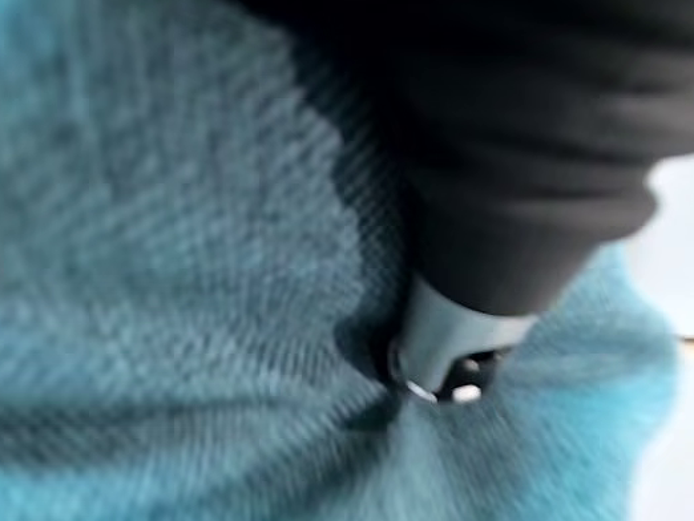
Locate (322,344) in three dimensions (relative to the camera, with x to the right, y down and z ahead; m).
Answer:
(-0.006, 0.020, 0.096)

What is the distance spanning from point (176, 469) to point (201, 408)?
12 mm

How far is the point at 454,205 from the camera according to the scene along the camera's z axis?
0.066 meters

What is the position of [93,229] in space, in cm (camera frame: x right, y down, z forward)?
(-4.3, -0.5, 6.9)

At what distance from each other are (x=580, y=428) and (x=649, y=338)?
48 millimetres

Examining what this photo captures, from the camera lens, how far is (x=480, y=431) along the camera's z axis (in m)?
0.105

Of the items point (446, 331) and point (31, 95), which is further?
point (446, 331)

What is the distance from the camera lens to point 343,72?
0.068 meters

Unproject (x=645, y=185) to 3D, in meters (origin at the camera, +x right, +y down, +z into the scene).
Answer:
(0.050, -0.013, 0.066)

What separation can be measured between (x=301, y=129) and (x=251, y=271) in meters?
0.029

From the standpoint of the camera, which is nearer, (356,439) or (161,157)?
(161,157)

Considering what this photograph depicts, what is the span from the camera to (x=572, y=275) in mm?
78

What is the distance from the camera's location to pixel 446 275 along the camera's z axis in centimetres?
7.3

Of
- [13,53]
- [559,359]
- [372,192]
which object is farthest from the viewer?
[559,359]

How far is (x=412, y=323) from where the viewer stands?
0.090 meters

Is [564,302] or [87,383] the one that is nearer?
[87,383]

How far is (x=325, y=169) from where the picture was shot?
0.075 meters

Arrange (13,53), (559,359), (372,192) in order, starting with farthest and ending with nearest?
(559,359)
(372,192)
(13,53)

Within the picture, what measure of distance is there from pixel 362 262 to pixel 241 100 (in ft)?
0.129

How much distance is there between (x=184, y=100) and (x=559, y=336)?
4.52 inches

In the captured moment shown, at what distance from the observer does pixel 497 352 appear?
0.091 meters

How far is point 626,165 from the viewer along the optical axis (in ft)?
0.204

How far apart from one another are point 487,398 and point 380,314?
0.043m
